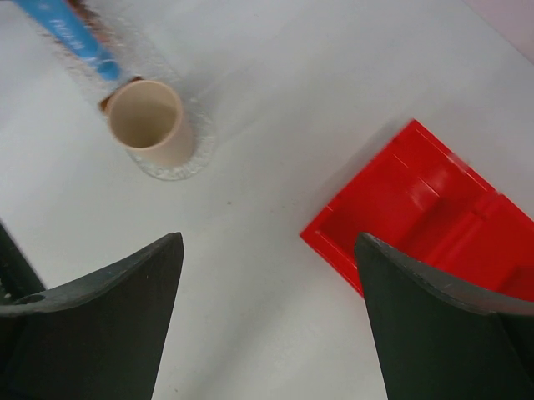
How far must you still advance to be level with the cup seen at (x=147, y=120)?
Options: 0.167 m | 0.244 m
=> 0.244 m
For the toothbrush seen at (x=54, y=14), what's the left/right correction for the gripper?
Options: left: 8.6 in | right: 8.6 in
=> left: 8.6 in
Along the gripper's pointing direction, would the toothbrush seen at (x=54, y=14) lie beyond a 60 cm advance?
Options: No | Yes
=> No
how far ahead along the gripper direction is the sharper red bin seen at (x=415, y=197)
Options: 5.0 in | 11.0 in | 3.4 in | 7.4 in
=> 7.4 in
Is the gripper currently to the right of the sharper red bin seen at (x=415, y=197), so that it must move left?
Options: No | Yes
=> No
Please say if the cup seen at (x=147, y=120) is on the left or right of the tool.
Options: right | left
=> left
